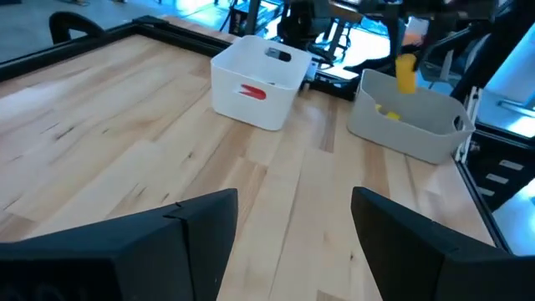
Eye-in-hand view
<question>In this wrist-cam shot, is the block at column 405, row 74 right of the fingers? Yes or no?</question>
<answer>yes</answer>
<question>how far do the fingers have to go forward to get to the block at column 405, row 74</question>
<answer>35.7 cm</answer>
